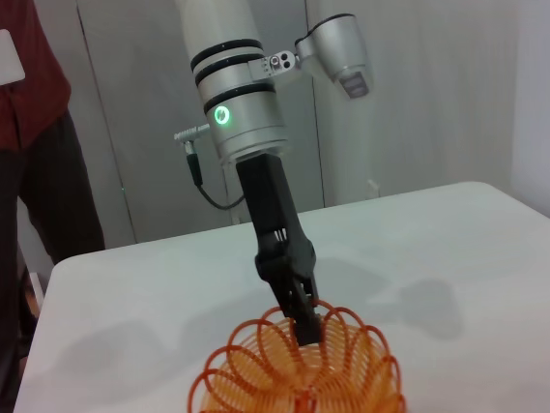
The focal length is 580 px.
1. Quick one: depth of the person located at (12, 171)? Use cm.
Maybe 116.7cm.
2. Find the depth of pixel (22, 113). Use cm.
Depth: 114.9cm.
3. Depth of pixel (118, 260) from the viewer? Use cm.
72.9cm or so.
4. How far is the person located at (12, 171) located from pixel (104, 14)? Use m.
Roughly 0.748m in a straight line.
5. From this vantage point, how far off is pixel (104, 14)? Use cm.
172.9cm, roughly.
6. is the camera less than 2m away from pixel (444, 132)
yes
